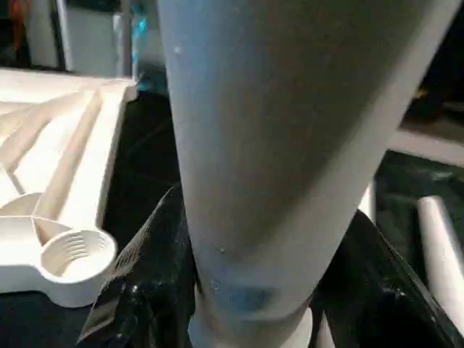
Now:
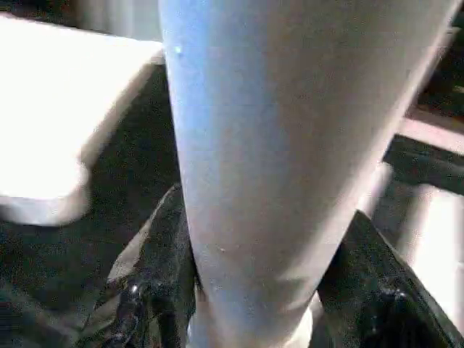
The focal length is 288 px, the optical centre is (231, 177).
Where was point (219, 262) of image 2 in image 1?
moved
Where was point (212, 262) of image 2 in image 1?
moved
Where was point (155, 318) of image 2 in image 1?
on the gripper
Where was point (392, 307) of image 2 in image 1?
on the gripper
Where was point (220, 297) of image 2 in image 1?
moved
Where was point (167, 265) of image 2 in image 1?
on the gripper
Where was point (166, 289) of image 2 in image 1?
on the gripper
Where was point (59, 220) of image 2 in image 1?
hidden
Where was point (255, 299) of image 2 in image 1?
moved
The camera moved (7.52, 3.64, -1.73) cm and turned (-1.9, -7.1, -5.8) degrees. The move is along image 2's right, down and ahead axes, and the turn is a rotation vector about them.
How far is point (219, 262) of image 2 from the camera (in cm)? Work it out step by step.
Same point in image 1: it moved, so can't triangulate
Estimated depth ≈ 6.9 cm
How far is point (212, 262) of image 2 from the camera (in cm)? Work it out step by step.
Same point in image 1: it moved, so can't triangulate
Estimated depth ≈ 7.1 cm
